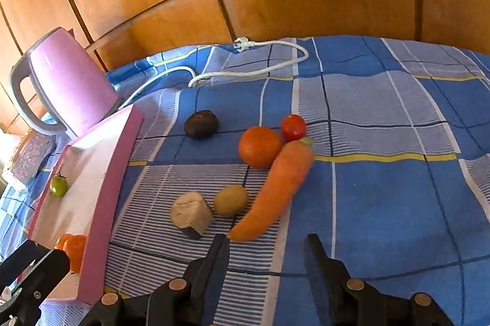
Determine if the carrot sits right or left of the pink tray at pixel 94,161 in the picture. right
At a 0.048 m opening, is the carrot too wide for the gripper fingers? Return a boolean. false
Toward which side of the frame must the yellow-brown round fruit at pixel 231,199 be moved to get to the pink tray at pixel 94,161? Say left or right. left
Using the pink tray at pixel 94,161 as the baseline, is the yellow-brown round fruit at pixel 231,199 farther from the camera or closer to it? closer
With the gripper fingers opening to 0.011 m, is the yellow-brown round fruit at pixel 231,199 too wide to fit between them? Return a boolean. true
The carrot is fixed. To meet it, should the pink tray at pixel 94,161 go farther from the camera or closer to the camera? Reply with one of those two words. closer
